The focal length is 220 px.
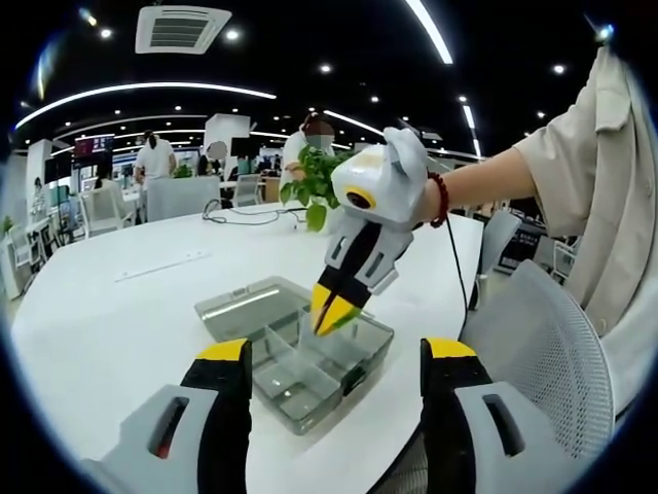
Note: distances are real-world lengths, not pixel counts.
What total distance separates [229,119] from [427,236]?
579.5 centimetres

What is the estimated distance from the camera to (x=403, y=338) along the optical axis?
11.45 inches

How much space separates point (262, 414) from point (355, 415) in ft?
0.308

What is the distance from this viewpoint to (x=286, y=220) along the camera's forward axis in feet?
3.028

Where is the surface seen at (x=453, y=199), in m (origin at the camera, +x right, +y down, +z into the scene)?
(0.134, -0.052, 0.212)

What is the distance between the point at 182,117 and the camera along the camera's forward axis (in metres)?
3.927

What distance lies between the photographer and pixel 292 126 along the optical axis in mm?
5384

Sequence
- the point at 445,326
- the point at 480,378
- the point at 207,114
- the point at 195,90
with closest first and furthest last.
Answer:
the point at 480,378 < the point at 445,326 < the point at 195,90 < the point at 207,114

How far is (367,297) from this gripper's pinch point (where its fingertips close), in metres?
0.083

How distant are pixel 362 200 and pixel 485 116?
5681 millimetres

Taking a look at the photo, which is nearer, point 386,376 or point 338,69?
point 386,376

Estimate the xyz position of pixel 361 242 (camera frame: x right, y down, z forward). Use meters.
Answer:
(0.028, -0.004, 0.220)

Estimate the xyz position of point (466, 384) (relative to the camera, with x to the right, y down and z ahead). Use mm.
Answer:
(52, 54, 60)

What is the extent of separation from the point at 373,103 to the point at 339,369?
556.5 cm

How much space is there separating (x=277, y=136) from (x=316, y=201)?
5813 millimetres

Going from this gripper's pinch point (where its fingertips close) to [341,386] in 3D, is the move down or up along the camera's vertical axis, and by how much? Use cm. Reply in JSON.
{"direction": "down", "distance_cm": 6.9}

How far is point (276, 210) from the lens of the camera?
1.104 metres

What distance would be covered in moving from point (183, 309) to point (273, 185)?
13.877 feet

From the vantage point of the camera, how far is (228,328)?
0.788ft

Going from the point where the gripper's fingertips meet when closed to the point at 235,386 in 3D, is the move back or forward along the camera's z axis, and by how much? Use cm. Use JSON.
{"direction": "back", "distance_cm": 5.1}

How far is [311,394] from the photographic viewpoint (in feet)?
0.635

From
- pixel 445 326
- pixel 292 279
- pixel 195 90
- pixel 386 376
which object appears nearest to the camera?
pixel 386 376

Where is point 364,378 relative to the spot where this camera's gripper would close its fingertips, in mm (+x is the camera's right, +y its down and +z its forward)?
(30, 88, 92)

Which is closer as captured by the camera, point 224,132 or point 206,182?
point 206,182

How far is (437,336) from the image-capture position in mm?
292

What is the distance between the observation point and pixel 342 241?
8.79 inches

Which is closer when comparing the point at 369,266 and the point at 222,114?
the point at 369,266
